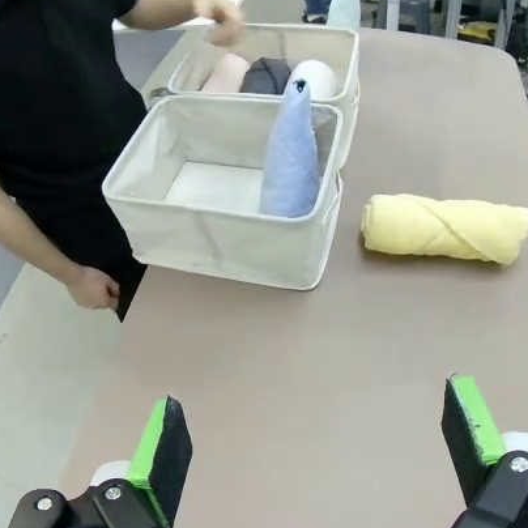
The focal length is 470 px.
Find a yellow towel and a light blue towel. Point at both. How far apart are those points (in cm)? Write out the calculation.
Yellow towel: pixel (401, 224), depth ≈ 59.6 cm
Light blue towel: pixel (290, 182), depth ≈ 59.5 cm
Difference in the image plane ≈ 15.4 cm
Depth difference = 59.6 - 59.5 = 0.1 cm
Straight-line distance = √(difference in the image plane² + depth difference²) = √(15.4² + 0.1²) = 15.4 cm
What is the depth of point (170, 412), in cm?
12.8
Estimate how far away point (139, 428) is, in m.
0.54
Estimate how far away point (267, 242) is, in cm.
55.9
